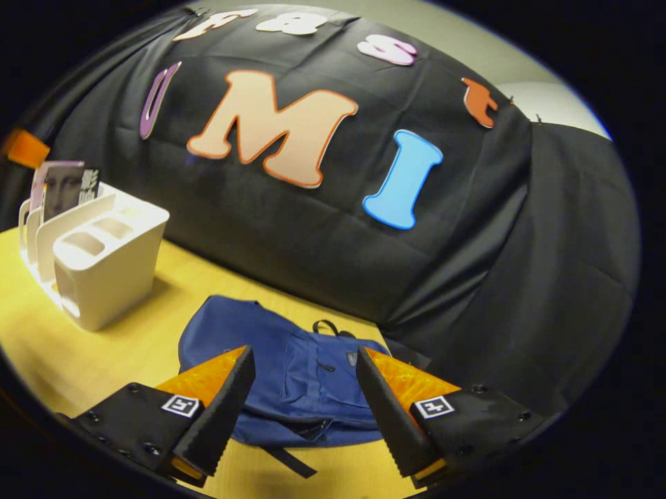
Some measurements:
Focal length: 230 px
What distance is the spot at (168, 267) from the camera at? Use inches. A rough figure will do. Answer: 17 in
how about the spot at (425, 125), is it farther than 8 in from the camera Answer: yes
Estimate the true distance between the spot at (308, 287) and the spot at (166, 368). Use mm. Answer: 436 mm
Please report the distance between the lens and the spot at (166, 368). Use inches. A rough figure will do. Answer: 9 in
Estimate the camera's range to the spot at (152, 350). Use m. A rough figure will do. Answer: 0.24 m
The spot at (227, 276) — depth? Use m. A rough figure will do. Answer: 0.54 m
